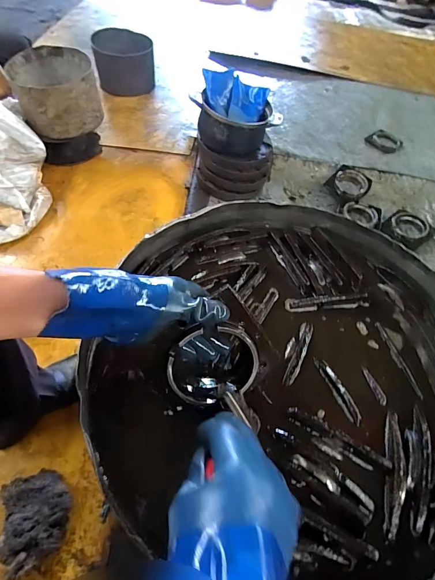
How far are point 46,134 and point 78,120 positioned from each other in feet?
0.430

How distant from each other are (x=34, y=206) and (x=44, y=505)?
2.922ft

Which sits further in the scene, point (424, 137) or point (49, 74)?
point (424, 137)

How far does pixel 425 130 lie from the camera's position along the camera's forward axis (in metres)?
1.593

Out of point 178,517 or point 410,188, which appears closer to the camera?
point 178,517

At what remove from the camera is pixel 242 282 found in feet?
1.893

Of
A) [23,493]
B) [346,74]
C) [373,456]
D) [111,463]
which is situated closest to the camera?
[373,456]

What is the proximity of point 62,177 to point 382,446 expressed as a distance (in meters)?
1.321

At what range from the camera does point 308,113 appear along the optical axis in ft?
5.539

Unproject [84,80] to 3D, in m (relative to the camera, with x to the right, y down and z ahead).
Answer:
(-0.456, -0.719, 1.153)

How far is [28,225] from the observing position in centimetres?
112.4

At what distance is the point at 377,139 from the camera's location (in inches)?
60.72

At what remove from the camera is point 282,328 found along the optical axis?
1.792 feet

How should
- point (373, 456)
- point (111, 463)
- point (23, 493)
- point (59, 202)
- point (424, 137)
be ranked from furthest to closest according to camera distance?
point (424, 137)
point (59, 202)
point (23, 493)
point (111, 463)
point (373, 456)

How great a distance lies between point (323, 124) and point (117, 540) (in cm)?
174.5

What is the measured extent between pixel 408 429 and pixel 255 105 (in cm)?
104.1

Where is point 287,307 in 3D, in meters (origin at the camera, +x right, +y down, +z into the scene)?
(0.119, 0.029, 0.572)

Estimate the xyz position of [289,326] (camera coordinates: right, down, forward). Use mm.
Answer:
(118, 60, 551)

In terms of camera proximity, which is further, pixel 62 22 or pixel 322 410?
pixel 62 22

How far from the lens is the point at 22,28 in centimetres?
201.9

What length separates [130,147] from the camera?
4.625 feet

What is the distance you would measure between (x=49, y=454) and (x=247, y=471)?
0.679 m

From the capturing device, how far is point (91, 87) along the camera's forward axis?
1190 mm
